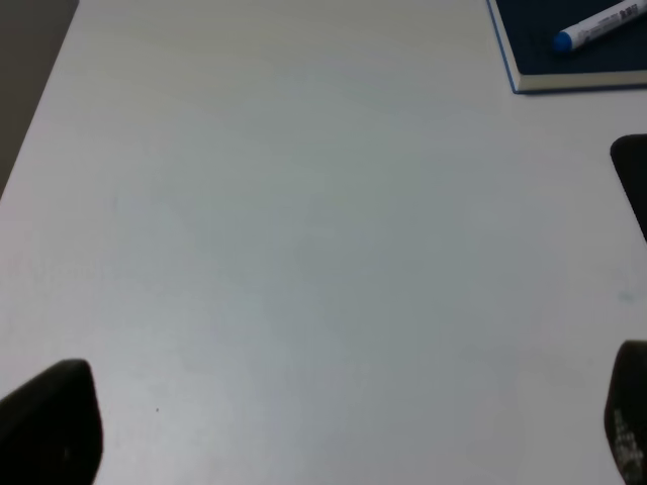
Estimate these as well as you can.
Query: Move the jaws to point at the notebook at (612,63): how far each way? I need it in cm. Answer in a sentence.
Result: The horizontal and vertical correction to target the notebook at (612,63) is 20.9 cm to the right and 2.1 cm up.
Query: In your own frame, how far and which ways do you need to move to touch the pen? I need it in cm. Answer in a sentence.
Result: In the tool frame, the pen is offset from the fingertips by 19.8 cm to the right, 4.6 cm up and 38.6 cm forward.
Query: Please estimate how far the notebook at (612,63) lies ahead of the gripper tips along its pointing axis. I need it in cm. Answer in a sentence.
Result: The approach depth from the fingertips to the notebook at (612,63) is about 37.4 cm.
